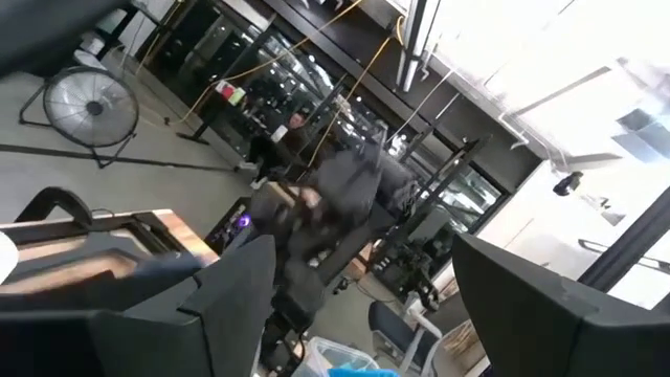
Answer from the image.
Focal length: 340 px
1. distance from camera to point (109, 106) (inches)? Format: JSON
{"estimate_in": 96.7}
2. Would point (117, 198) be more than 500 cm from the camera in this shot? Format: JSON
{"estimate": false}
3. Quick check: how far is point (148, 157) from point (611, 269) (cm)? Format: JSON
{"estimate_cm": 346.7}
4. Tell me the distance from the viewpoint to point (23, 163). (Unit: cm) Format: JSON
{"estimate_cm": 195.6}
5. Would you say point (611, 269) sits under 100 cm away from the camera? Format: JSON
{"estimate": true}
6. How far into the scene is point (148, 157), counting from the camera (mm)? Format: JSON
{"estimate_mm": 3171}
